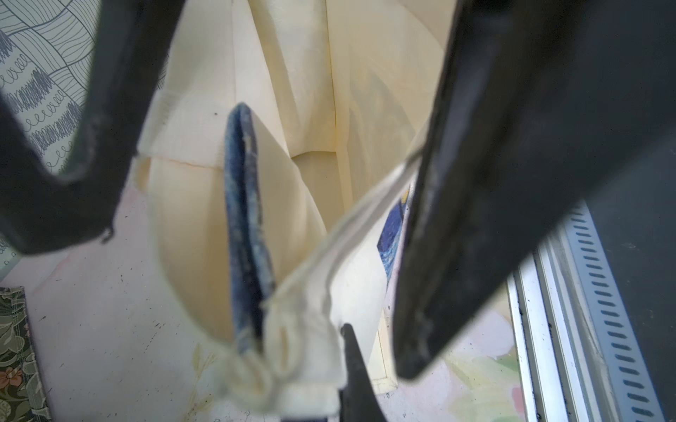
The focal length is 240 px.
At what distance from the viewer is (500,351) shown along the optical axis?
0.907ft

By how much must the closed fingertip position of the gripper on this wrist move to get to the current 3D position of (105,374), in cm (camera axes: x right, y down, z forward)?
(-27.2, 14.0, 18.9)

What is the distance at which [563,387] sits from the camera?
259 millimetres

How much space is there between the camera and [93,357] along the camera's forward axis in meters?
0.29

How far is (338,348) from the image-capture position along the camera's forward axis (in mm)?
60

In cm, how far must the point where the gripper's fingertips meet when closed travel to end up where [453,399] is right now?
25.3

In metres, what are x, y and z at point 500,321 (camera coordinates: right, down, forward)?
(0.206, 0.134, 0.292)

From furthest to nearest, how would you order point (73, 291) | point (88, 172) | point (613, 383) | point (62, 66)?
point (62, 66) → point (73, 291) → point (613, 383) → point (88, 172)

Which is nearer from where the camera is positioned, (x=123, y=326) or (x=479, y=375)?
(x=479, y=375)

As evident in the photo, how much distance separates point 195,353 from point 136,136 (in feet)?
1.03

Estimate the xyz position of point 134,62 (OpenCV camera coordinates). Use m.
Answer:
(-0.050, -0.034, 0.060)

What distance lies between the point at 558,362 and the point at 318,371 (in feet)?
1.20

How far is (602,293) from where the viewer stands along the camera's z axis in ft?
0.98

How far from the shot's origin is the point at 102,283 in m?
0.34

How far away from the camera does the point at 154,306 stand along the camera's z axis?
32.0cm

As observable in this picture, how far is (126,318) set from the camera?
0.32m

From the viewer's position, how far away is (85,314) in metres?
0.32

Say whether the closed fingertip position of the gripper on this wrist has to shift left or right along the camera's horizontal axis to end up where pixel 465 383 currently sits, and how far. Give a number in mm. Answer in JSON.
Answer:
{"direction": "right", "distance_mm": 146}

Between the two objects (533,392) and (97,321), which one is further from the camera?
(97,321)

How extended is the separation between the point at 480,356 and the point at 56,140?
72.0 cm

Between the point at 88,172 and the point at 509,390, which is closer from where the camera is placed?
the point at 88,172

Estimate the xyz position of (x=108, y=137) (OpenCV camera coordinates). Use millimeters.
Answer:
(-56, -16, 59)

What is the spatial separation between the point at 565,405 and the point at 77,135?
0.42 m

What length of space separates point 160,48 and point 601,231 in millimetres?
516

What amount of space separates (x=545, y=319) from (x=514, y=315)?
0.117 feet

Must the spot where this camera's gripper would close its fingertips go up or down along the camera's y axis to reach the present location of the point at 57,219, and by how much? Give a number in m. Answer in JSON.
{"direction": "up", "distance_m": 0.047}

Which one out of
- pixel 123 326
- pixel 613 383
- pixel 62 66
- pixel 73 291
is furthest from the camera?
pixel 62 66
